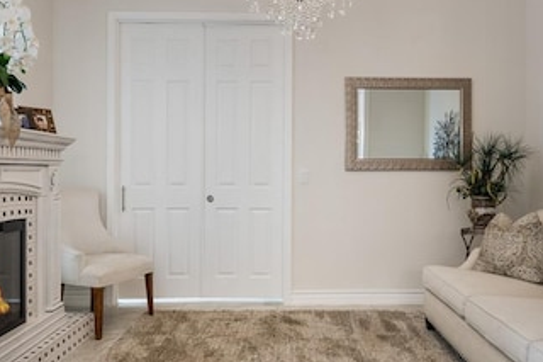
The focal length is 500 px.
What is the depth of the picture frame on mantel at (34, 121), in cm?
321.1
